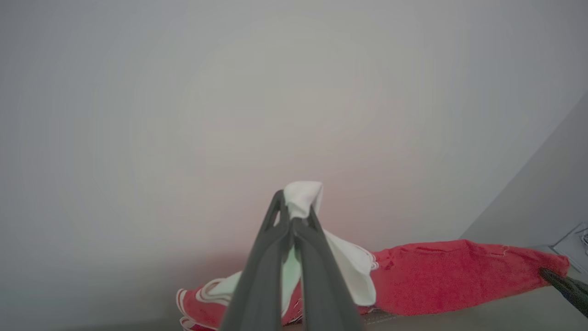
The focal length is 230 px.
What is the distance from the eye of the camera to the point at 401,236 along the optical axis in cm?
37.7

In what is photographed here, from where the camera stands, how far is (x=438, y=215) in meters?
0.366

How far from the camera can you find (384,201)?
13.78 inches

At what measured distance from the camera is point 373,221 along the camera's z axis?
0.353 meters

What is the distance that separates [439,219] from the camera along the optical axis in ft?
1.221

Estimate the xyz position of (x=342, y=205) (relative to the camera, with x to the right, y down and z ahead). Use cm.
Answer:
(7.5, 7.0, 34.3)

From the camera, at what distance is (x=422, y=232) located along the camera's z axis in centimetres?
38.3

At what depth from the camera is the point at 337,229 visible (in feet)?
1.153

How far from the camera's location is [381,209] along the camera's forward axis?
35.0 cm

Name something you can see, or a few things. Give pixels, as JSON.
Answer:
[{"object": "garment", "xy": [450, 276]}]
